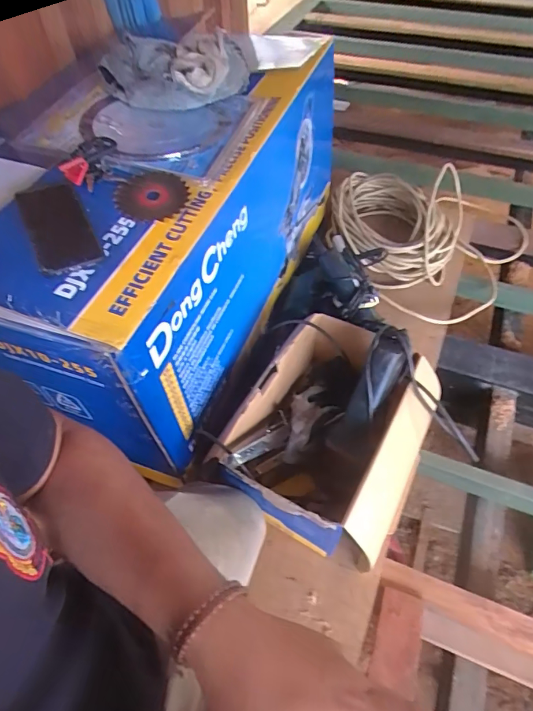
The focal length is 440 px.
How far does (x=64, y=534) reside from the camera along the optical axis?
327 millimetres

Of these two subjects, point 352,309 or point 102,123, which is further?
point 352,309

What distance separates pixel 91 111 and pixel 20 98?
0.228 meters

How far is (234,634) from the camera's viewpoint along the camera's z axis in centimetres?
26.4

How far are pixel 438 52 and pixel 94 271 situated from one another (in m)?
2.034

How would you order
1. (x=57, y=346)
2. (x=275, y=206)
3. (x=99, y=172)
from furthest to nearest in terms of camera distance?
(x=275, y=206)
(x=99, y=172)
(x=57, y=346)

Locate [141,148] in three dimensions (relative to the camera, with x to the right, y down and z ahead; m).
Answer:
(-0.192, -0.318, 0.681)

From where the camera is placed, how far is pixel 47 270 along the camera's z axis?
52.3 cm

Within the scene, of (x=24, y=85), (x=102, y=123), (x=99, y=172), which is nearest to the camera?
(x=99, y=172)

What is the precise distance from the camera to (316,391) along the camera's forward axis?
32.76 inches

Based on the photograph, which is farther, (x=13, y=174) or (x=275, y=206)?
(x=275, y=206)

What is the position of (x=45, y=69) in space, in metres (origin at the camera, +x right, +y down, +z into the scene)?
(-0.456, -0.591, 0.915)

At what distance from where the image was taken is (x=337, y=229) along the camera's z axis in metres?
1.173

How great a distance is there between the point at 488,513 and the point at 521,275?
2.332ft

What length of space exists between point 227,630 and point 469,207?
134.7cm

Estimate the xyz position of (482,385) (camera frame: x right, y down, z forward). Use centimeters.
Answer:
(50.5, 7.0, 103.7)

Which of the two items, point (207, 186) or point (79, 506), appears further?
point (207, 186)

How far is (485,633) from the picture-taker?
0.683 m

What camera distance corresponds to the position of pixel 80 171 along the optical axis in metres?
0.621

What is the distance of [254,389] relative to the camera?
751 mm

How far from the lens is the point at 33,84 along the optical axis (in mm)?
886

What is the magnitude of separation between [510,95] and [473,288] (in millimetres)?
1228

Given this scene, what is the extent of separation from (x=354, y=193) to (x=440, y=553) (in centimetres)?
126.0
